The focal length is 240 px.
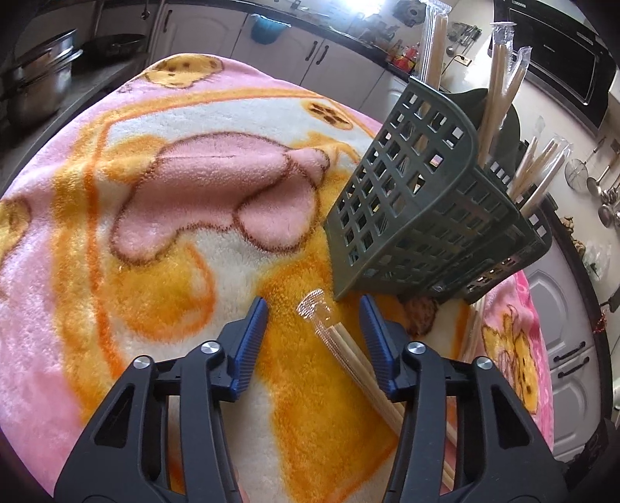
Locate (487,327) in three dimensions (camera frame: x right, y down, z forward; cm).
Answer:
(20.1, 9.2, 20.3)

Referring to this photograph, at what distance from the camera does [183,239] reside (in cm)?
12.2

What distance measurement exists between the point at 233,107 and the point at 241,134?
2.64 inches

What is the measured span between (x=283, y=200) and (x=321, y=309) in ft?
0.28

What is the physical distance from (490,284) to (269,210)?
0.713 feet

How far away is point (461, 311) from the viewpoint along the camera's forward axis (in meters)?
0.20

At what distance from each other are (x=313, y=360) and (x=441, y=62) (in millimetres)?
188

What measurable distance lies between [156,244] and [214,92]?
242 millimetres

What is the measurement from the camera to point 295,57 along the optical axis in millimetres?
939

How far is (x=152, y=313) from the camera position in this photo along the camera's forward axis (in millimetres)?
92

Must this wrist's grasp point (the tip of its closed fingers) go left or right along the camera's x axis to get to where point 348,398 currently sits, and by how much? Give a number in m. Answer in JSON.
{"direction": "right", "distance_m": 0.021}

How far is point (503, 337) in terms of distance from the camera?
0.681ft

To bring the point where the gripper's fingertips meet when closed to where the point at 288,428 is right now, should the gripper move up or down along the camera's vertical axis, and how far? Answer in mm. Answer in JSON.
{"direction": "down", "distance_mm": 51}

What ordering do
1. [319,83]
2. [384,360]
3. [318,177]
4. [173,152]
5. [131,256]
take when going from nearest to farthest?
1. [384,360]
2. [131,256]
3. [173,152]
4. [318,177]
5. [319,83]

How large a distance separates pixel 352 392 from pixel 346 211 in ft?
0.37

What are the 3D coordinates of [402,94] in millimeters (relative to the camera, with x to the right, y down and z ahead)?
(53, -86, 108)

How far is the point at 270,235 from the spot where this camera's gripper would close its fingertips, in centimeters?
5.2

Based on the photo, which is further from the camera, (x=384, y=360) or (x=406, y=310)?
(x=406, y=310)

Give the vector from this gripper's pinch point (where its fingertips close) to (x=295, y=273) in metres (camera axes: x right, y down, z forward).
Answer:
(-0.008, -0.019, 0.011)

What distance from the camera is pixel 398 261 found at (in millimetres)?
126

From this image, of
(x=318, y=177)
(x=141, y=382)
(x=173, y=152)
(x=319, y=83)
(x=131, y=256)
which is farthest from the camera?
(x=319, y=83)

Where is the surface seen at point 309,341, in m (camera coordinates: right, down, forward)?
(0.000, 0.050, 0.120)

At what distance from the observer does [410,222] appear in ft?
0.32

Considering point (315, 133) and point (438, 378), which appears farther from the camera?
point (315, 133)

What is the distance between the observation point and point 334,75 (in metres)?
1.07

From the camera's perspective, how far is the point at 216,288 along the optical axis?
0.12 m
